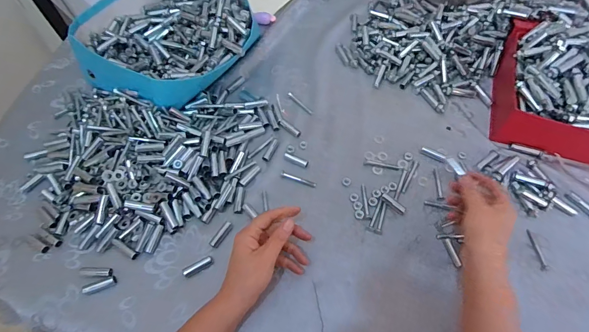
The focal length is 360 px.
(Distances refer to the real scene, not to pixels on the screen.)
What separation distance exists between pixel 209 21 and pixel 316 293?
477 millimetres

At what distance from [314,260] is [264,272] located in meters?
0.10

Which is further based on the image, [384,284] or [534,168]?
[534,168]

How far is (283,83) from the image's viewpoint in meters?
0.64

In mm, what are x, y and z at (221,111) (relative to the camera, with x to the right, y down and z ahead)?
(-123, -93, 603)

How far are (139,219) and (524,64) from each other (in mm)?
620

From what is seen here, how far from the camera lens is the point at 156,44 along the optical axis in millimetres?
636

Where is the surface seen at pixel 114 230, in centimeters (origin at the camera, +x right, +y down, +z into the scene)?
(-24.5, 8.8, 48.5)

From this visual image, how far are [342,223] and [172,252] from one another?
236 mm

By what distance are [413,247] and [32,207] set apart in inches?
21.46

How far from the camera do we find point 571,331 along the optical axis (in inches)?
17.02

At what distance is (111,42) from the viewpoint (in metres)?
0.64

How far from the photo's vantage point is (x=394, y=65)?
63.6cm

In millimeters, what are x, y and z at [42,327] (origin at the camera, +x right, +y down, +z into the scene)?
(-315, 201, 446)

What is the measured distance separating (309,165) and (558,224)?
1.177 feet

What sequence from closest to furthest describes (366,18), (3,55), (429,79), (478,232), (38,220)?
(478,232), (38,220), (429,79), (366,18), (3,55)

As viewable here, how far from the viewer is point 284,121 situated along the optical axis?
0.59 meters

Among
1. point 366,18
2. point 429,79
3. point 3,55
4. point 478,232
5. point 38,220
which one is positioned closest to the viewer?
point 478,232

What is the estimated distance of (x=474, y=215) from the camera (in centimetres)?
41.6

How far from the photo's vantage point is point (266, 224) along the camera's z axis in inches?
17.11

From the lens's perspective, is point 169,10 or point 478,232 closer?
point 478,232

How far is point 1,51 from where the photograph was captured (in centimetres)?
115.7

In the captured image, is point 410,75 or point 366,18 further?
point 366,18
